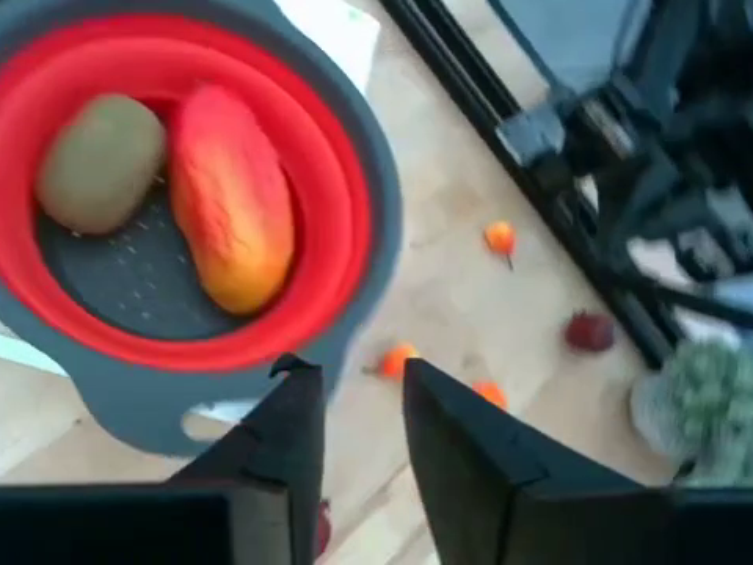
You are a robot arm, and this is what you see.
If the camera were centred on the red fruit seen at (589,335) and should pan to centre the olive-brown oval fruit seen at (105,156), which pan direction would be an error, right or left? Right.
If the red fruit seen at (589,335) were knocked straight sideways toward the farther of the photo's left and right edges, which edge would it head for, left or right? Left.
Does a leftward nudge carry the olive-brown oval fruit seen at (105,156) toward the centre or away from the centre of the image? Away from the centre.
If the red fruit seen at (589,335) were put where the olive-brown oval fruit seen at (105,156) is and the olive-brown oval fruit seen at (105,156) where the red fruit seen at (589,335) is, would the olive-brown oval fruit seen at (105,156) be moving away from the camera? Yes.
